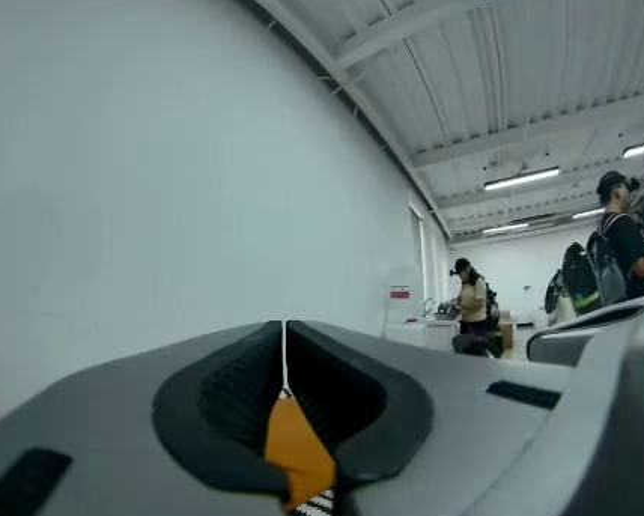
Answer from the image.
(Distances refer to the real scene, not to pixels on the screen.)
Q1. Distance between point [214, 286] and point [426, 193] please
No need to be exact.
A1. roughly 12 ft

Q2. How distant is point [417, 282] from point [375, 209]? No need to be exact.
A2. roughly 2 ft

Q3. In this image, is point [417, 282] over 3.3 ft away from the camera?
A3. yes

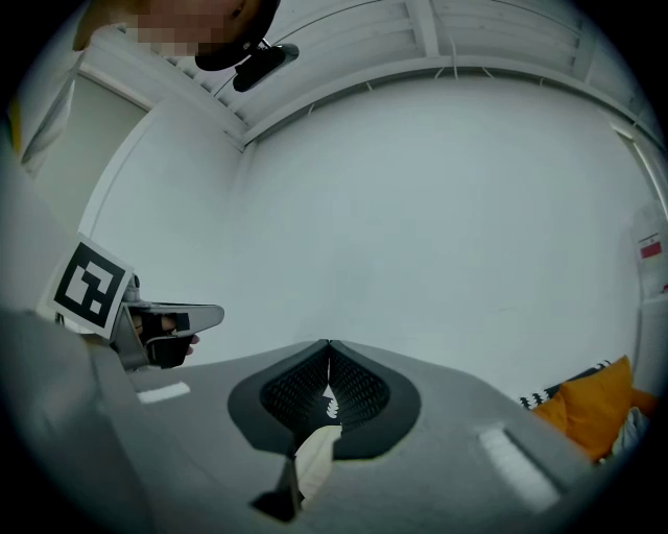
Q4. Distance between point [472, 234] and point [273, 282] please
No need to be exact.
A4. roughly 3 ft

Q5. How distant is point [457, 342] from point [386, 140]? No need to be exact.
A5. roughly 3 ft

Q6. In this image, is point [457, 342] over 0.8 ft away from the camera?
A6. yes

